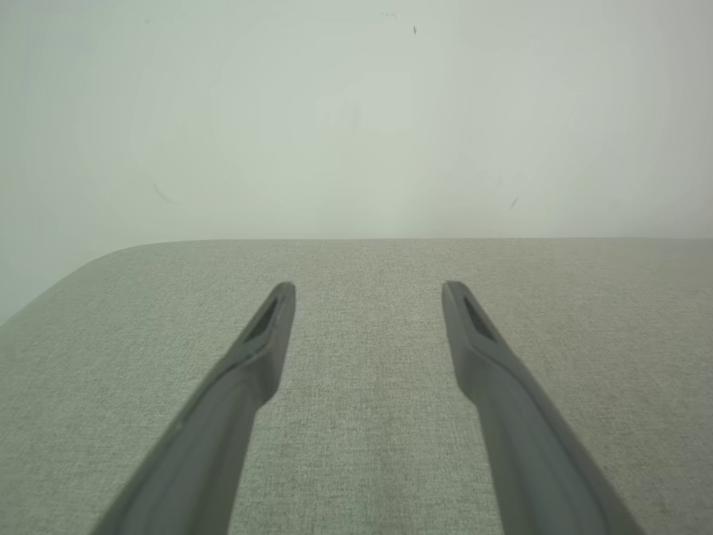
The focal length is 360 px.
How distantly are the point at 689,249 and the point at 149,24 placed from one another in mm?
775

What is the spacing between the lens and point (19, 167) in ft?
1.911

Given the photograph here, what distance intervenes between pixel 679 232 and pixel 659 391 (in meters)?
0.601

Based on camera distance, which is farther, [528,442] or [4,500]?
[4,500]

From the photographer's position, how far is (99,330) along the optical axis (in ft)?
0.986

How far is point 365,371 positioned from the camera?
0.247m

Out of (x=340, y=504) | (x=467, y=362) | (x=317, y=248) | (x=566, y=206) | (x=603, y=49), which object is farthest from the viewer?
(x=566, y=206)

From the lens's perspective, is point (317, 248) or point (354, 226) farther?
point (354, 226)

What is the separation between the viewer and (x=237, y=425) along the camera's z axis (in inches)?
2.82

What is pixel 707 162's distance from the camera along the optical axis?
589 mm

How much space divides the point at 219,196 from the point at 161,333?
14.48 inches

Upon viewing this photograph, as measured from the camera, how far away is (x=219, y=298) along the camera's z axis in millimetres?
334

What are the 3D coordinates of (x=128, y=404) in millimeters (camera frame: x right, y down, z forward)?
(-148, 89, 229)

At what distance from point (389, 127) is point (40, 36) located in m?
0.522

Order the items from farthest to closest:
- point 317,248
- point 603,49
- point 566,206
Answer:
point 566,206, point 603,49, point 317,248

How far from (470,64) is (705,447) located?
532 mm

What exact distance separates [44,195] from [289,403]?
0.644 m

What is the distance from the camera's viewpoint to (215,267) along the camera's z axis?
393 mm

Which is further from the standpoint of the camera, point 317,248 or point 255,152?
point 255,152

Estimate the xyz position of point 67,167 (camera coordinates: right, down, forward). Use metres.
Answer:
(-0.468, -0.162, 0.584)

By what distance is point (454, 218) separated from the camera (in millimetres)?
633

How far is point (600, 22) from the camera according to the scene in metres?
0.507

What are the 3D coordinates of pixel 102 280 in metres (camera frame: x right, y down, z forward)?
(-0.274, 0.014, 0.389)
